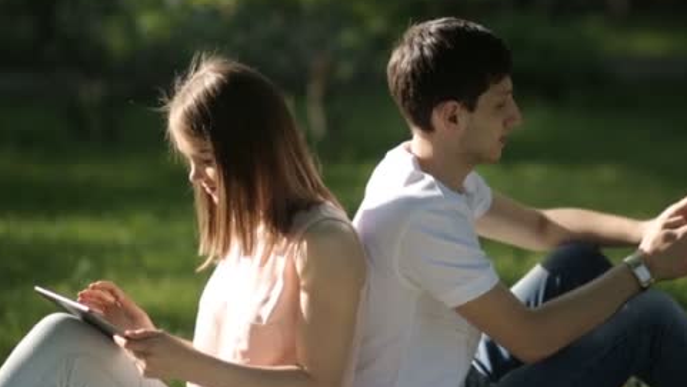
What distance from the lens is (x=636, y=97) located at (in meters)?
14.6

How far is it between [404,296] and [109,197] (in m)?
5.28

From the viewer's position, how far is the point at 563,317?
317 centimetres

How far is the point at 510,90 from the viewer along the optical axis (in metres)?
3.21

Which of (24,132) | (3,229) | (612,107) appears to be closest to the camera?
(3,229)

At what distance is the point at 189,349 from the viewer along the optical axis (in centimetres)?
294

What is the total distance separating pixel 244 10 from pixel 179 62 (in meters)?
1.75

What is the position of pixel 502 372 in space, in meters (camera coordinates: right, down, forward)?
(0.40, 0.45, 3.67)

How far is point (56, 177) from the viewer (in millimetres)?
8791

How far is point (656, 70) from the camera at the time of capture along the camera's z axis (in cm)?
1715

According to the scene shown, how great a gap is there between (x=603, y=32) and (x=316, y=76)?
1193 cm

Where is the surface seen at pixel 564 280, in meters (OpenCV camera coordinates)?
(0.57, 0.22, 3.74)

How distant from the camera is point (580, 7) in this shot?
25873mm

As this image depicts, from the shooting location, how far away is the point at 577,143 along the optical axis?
452 inches

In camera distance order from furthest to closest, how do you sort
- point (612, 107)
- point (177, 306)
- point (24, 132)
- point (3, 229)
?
point (612, 107) > point (24, 132) > point (3, 229) > point (177, 306)

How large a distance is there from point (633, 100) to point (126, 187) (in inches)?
282

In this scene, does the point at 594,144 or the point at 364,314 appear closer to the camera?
the point at 364,314

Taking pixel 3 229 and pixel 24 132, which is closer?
pixel 3 229

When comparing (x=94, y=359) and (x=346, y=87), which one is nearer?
(x=94, y=359)

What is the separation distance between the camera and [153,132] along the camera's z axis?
36.9 feet

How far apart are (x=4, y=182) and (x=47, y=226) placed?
1362 millimetres

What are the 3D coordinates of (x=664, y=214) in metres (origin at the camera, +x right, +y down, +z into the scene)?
(0.79, 0.05, 3.56)

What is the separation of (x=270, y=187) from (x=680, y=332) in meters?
1.04
